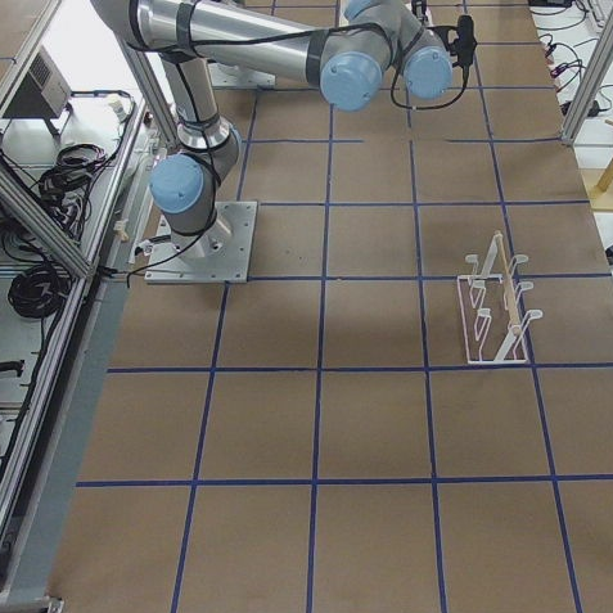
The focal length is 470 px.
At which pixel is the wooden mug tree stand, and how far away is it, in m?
(609, 188), 1.399 m
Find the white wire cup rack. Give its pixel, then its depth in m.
(495, 320), 1.107 m
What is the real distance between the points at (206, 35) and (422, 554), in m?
0.93
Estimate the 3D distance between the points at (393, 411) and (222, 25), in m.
0.76
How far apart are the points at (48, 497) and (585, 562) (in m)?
1.75
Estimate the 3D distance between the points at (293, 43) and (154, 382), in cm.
76.4
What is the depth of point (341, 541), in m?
0.89
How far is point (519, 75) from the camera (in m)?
1.57
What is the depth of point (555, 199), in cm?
130.0
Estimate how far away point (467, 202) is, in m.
1.30
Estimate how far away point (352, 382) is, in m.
1.05
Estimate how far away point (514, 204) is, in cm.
129.4
